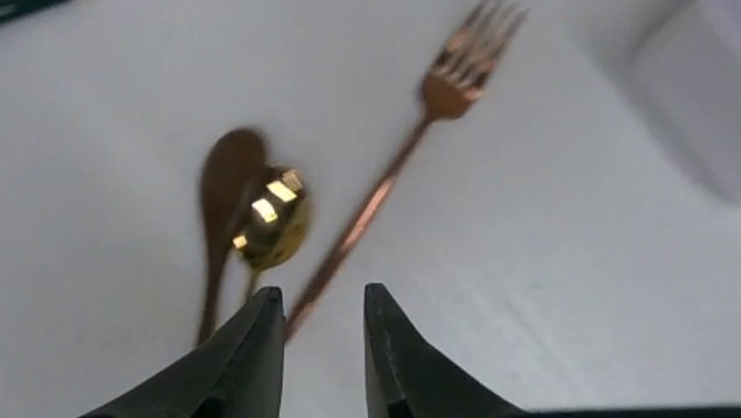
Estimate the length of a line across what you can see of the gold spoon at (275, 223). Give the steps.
Actual span ~ 5.1 cm
Edges: (250, 274), (300, 174)
Apparent span = sqrt((300 - 250)**2 + (274 - 174)**2) = 112 px
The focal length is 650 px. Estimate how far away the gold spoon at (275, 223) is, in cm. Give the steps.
Depth = focal length * actual span / apparent span = 650 * 5.1 / 112 = 29.6 cm
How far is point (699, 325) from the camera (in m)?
0.299
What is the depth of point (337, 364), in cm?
29.1
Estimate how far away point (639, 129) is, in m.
0.311
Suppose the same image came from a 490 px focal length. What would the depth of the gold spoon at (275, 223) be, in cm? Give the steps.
Depth = focal length * actual span / apparent span = 490 * 5.1 / 112 = 22.3 cm
